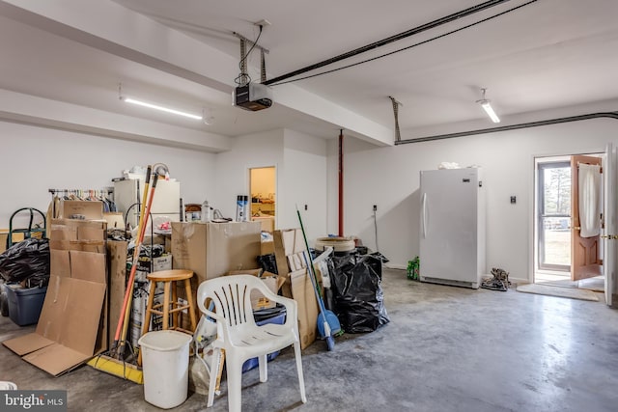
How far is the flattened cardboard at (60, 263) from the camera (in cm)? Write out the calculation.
Endpoints: (60, 249), (60, 276)
Actual span ~ 25.3 cm
Span in the image = 276 - 249 = 27 px
Focal length ~ 330 px
Distance = focal length * actual span / span in the image = 330 * 25.3 / 27 = 309.2 cm
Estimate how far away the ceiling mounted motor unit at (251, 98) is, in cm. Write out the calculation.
Endpoints: (233, 96), (272, 96)
Actual span ~ 33.4 cm
Span in the image = 272 - 233 = 39 px
Distance = focal length * actual span / span in the image = 330 * 33.4 / 39 = 282.6 cm
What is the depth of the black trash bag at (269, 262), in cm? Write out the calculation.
Endpoints: (257, 263), (276, 263)
Actual span ~ 18.1 cm
Span in the image = 276 - 257 = 19 px
Distance = focal length * actual span / span in the image = 330 * 18.1 / 19 = 314.4 cm
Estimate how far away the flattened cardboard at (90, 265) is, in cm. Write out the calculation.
Endpoints: (70, 267), (106, 267)
Actual span ~ 30.5 cm
Span in the image = 106 - 70 = 36 px
Distance = focal length * actual span / span in the image = 330 * 30.5 / 36 = 279.6 cm
